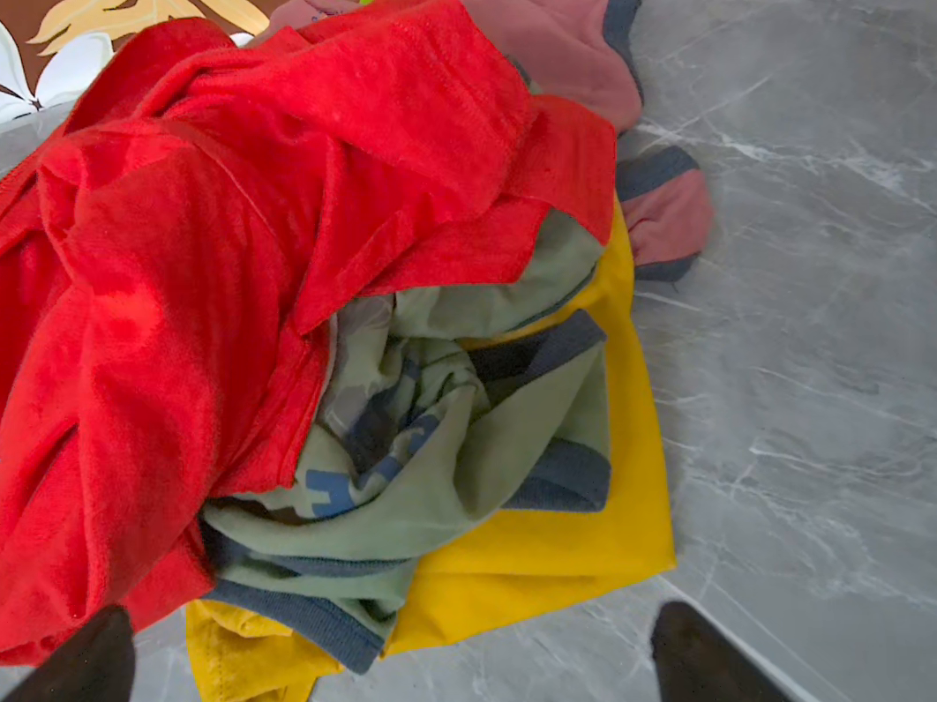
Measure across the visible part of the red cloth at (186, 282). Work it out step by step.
True size ≈ 11.2 cm
Opposite edges: (55, 135), (309, 421)
Size in the image = √((309 - 55)² + (421 - 135)²) = 383 px
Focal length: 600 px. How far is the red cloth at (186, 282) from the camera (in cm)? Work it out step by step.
Distance = focal length · true size / size in the image = 600 · 11.2 / 383 = 17.5 cm
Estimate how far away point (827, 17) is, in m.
0.34
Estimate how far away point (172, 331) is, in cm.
16.1
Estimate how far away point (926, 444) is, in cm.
24.0
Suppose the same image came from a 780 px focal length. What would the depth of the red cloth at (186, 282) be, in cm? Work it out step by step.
Distance = focal length · true size / size in the image = 780 · 11.2 / 383 = 22.8 cm
